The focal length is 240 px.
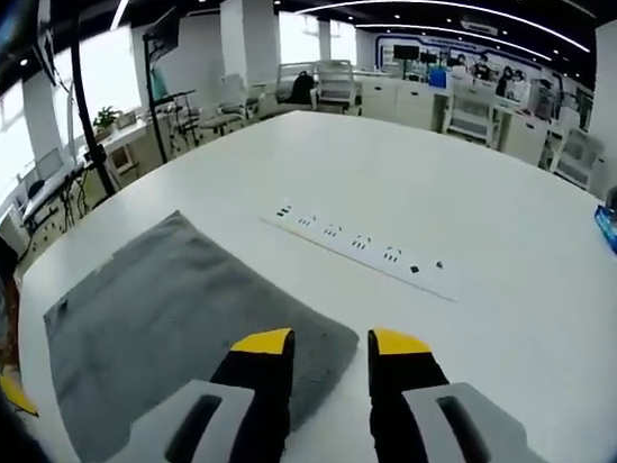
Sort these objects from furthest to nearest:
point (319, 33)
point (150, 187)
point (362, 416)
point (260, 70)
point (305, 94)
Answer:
point (319, 33) > point (260, 70) > point (305, 94) > point (150, 187) > point (362, 416)

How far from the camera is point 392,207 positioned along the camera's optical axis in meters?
0.35

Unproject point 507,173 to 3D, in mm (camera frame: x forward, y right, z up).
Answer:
(422, 487, 141)

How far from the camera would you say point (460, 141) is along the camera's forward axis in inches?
23.21

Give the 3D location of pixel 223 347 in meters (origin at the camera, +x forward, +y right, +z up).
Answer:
(0.195, -0.082, -0.109)

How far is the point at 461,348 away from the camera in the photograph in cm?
16.8

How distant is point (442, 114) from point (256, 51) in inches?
126.95

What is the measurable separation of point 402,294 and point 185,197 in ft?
1.36

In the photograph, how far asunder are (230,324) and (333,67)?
2766 millimetres

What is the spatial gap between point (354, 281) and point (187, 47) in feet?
16.32

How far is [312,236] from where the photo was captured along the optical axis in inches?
12.13

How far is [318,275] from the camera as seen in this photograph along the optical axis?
0.26m

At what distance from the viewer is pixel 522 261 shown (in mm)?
229

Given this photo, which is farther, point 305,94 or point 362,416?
point 305,94

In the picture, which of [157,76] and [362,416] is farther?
[157,76]

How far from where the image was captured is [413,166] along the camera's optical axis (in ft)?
1.47

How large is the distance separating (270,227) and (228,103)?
3165 mm

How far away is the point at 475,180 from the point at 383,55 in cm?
719.6

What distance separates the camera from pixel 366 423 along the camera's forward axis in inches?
5.33

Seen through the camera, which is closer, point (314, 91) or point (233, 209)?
point (233, 209)

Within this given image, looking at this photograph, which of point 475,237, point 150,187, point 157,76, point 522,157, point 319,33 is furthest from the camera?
point 319,33

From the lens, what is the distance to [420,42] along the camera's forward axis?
14.242 feet

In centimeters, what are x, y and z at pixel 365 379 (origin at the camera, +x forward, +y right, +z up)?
(16.6, 4.5, -12.3)
